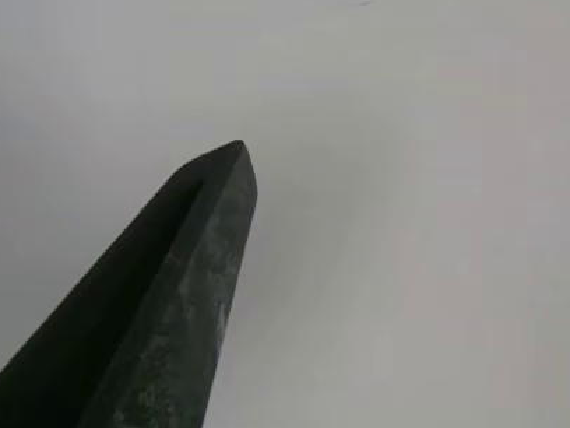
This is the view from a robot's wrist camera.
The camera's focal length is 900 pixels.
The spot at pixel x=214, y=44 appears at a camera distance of 0.313 m.
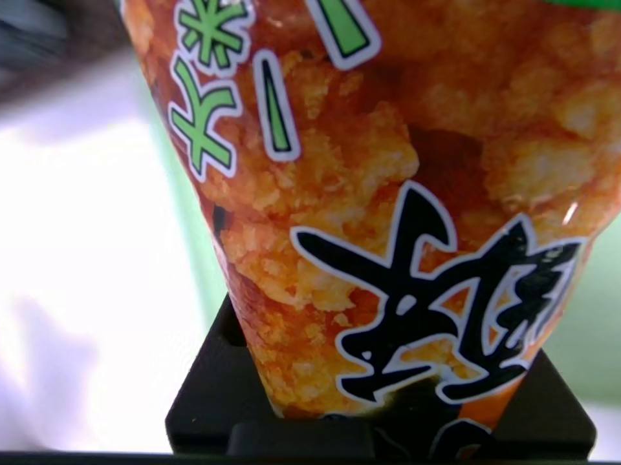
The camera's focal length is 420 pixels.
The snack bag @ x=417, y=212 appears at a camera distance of 0.050 m.
